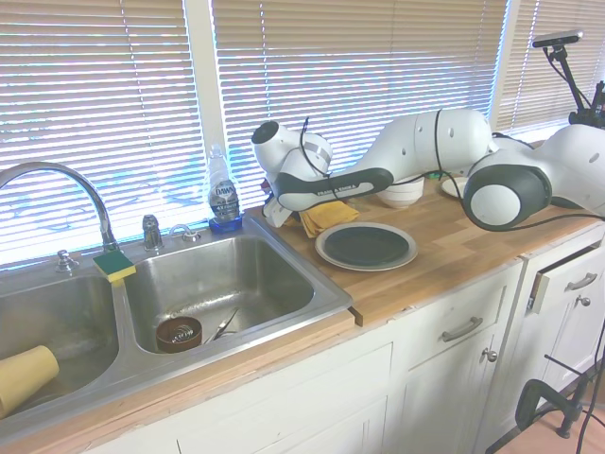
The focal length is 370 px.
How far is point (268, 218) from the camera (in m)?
0.949
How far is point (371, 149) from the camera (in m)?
0.683
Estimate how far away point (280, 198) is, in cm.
77.8
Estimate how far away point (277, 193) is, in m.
0.777
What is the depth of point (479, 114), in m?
0.603
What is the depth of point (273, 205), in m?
0.925
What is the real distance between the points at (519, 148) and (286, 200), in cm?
42.6
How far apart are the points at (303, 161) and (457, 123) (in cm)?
30.5
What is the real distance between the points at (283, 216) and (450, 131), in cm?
48.3
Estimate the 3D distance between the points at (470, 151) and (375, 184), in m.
0.167
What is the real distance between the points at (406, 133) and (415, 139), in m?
0.020
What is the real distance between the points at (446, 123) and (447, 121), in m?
0.004
